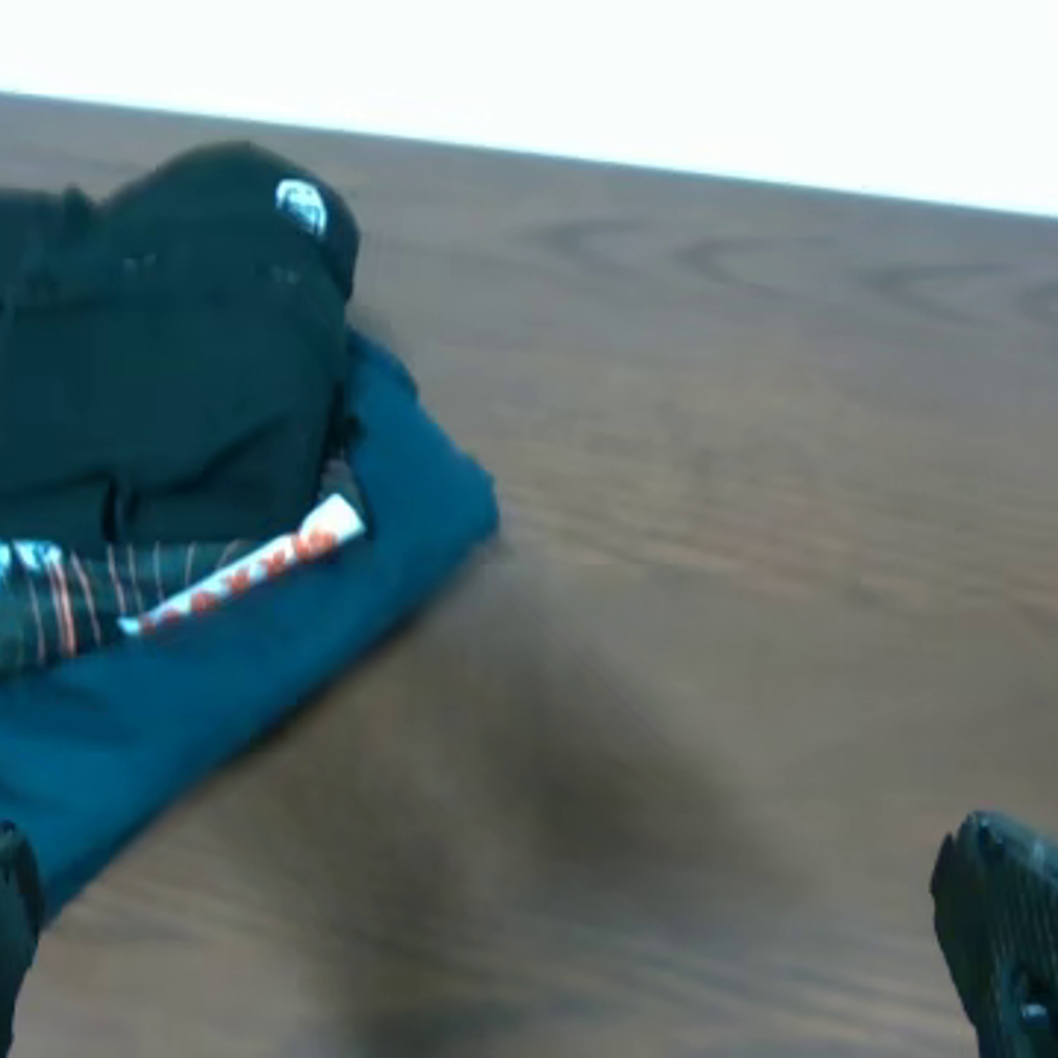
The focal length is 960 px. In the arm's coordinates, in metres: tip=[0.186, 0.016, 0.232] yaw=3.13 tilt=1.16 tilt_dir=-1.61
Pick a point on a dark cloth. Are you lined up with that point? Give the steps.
Dark cloth: at (116, 333)
Spot straight below the gripper: below the image
Error right in the image ~ -0.115 m
Error up in the image ~ 0.213 m
Image right, in the arm's axes = (cos(yaw), sin(yaw)) = (cos(3.13), sin(3.13)) = (-1.000, 0.012)
Image up, in the arm's axes = (-sin(yaw), cos(yaw)) = (-0.012, -1.000)
Move = error right * image right + error up * image up = -0.115 * (-1.000, 0.012) + 0.213 * (-0.012, -1.000) = (0.112, -0.214) m
Goal = tip + move = (0.186, 0.016) + (0.112, -0.214) = (0.298, -0.198) m
Length of the move = sqrt(0.112**2 + (-0.214)**2) = 0.242 m
Lined up (within 0.02 m)? 0.242 >= 0.02, so no
